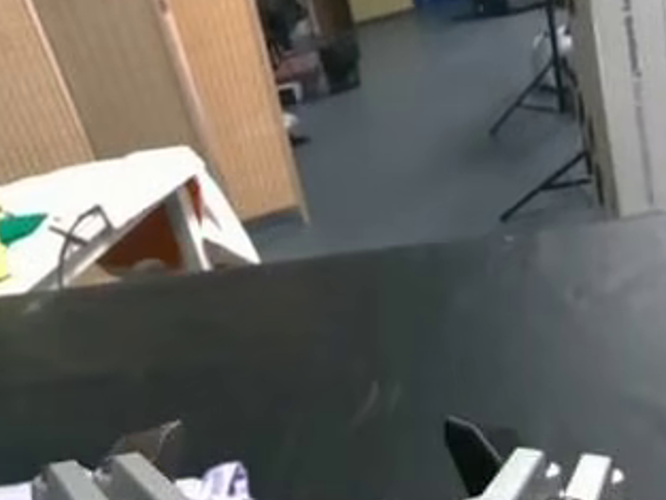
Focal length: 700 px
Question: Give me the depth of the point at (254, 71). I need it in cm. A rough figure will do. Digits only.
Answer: 268

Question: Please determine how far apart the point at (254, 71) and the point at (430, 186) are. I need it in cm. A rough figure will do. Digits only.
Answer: 88

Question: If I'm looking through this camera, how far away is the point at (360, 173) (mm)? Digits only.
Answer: 3383

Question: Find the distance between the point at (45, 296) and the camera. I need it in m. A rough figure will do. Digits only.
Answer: 0.82

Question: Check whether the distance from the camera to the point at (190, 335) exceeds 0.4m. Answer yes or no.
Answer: Yes.

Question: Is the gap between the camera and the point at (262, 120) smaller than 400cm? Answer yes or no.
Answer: Yes.

